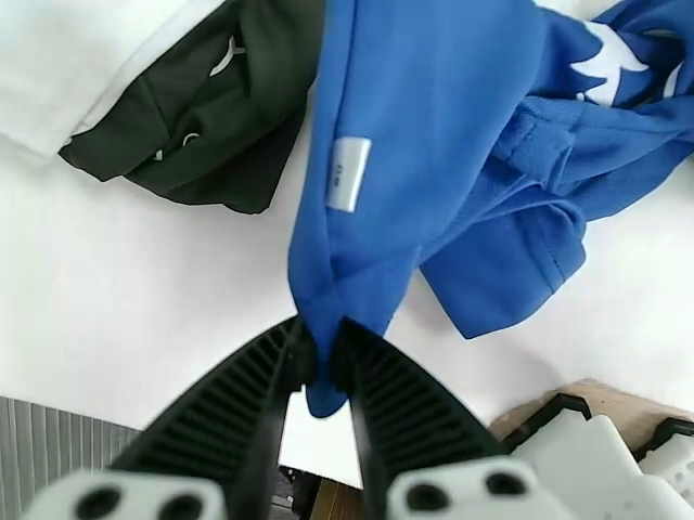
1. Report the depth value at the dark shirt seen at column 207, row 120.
219 mm
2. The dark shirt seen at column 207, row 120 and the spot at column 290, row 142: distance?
40 mm
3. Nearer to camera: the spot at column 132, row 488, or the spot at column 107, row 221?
the spot at column 132, row 488
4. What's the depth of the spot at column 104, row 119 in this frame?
217 mm
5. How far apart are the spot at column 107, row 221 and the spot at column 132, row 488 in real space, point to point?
239 mm
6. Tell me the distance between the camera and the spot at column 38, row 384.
317 mm
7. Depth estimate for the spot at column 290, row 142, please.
238 mm
